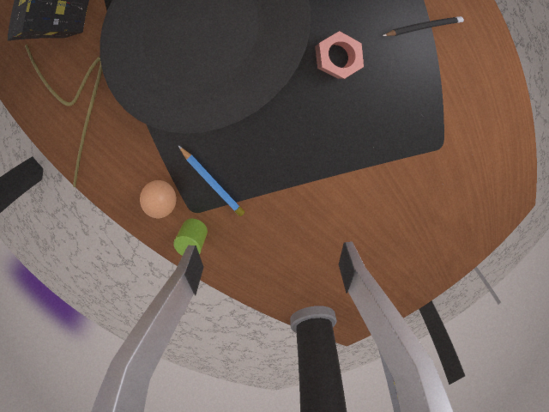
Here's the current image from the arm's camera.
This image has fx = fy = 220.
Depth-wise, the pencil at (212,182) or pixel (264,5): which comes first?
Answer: pixel (264,5)
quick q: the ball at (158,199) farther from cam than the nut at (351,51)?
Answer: yep
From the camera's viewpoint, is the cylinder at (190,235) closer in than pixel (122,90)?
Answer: nope
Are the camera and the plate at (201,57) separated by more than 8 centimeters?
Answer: yep
